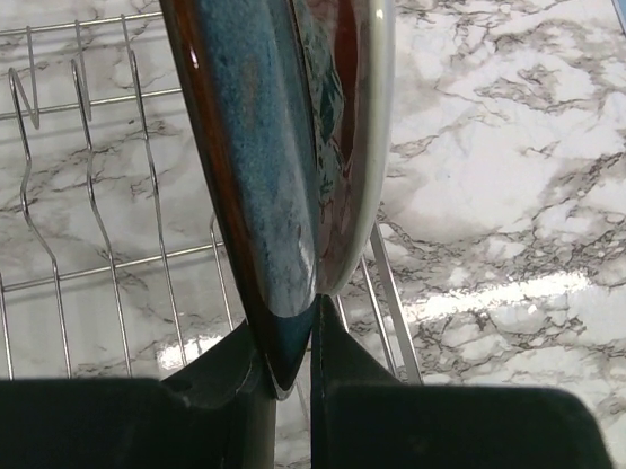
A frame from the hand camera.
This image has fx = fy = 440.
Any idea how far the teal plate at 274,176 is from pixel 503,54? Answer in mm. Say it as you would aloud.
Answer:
three hundred thirty-four millimetres
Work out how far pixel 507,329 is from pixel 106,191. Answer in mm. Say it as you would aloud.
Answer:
two hundred eighty-six millimetres
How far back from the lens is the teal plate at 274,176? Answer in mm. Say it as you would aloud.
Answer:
ninety-one millimetres
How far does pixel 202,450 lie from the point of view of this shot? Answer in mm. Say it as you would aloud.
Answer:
fifty-one millimetres
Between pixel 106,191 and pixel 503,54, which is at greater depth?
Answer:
pixel 503,54
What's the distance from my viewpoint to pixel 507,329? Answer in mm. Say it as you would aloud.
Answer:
two hundred ninety-five millimetres
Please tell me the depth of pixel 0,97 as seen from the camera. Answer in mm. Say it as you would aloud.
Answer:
three hundred eight millimetres
